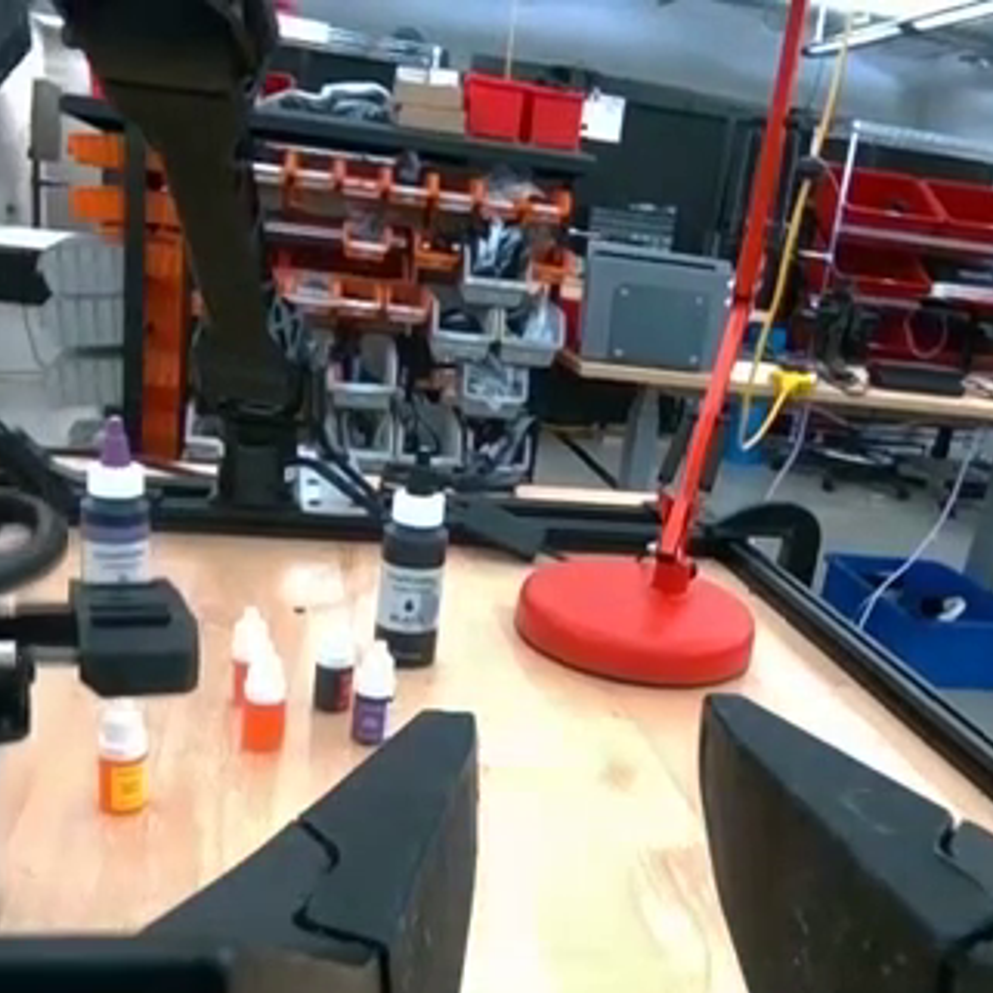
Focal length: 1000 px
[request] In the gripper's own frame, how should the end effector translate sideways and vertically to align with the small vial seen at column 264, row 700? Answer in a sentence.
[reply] Move 113 millimetres to the left and 155 millimetres down.
